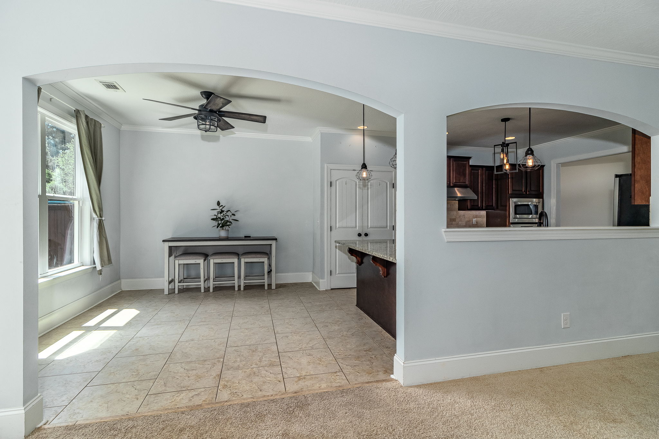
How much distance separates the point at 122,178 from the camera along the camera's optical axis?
514 centimetres

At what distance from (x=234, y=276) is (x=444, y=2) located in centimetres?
470

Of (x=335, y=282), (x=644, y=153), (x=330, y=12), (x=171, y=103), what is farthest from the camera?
(x=335, y=282)

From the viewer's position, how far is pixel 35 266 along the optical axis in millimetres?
1869

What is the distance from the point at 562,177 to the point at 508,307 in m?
6.67

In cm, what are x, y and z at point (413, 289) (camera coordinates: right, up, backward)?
(58, -49, -231)

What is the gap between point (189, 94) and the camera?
379cm

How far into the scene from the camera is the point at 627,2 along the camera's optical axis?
203 centimetres

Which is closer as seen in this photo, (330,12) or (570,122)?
(330,12)

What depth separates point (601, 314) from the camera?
8.92 feet

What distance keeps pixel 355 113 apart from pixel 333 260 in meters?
2.30

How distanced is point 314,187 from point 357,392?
388cm

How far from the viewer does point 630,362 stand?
8.71ft

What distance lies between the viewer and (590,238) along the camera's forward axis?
271cm

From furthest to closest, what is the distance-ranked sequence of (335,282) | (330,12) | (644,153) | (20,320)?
1. (335,282)
2. (644,153)
3. (330,12)
4. (20,320)

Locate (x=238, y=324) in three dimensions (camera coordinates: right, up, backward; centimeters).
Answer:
(-100, -115, -361)

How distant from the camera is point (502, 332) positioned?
2.49 metres

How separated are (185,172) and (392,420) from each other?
4.81 meters

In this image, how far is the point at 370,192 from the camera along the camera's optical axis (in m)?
5.48

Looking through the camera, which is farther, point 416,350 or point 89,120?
point 89,120

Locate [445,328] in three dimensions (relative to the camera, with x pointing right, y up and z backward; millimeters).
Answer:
(831, -786, -2377)

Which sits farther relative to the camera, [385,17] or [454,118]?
[454,118]

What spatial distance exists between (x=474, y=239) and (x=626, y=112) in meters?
1.74
